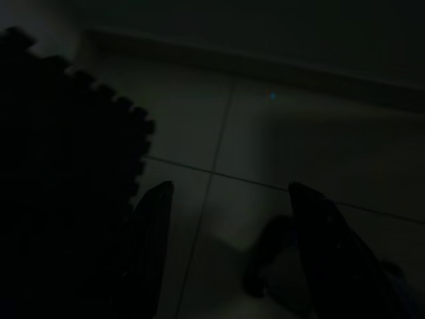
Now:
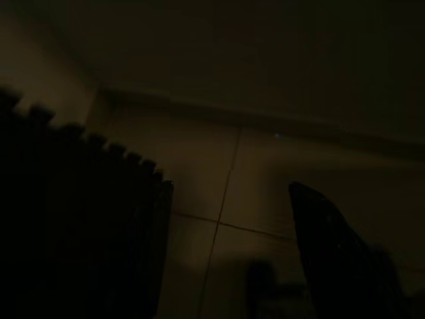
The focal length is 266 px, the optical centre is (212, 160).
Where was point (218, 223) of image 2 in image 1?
[212, 173]
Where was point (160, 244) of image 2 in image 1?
on the gripper
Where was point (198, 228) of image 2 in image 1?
[192, 178]
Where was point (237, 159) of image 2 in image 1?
[232, 110]
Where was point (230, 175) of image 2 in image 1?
[224, 126]
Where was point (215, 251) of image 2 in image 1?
[209, 201]
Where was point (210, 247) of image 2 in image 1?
[203, 197]
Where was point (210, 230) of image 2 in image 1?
[203, 180]
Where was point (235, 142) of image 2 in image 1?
[230, 92]
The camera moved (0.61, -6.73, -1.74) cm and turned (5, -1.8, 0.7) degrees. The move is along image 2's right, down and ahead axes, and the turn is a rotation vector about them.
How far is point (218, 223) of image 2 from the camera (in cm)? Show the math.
Same point in image 1: (212, 173)
Lens distortion: small
With the camera's turn undone = (212, 173) rotated by (-5, 1.8, -0.7) degrees = (221, 196)
Shift in y = 196 - 223 = -27 px
Pixels from centre = 196 - 160 = 36 px
Depth = (focal length * move down - pixels from centre * move ahead) / shift = (266 * (-6.73) - 36 * (-1.74)) / (-27) = (-1790.18 - (-62.64)) / (-27) = -1727.54 / (-27) = 64.0 cm
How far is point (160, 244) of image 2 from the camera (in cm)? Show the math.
Same point in image 1: it moves with the camera, so can't triangulate
Estimated depth: about 9.1 cm
